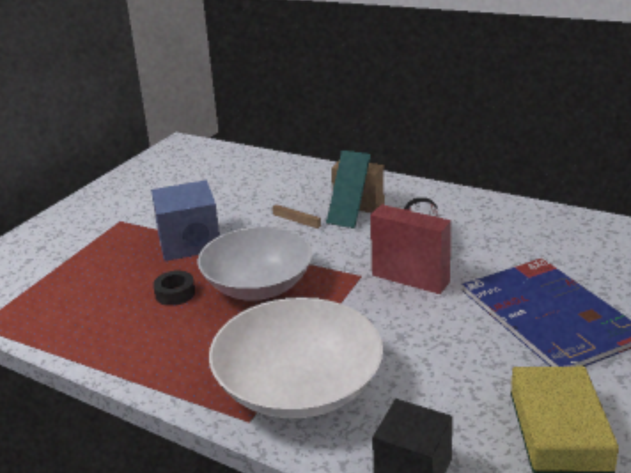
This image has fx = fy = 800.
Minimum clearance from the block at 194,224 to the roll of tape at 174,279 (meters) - 0.057 metres
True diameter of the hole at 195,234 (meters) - 0.037 metres
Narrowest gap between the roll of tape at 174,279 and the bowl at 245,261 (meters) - 0.018 metres
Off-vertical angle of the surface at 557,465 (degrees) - 0°
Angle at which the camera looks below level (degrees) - 31°
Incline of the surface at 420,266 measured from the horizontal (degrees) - 90°
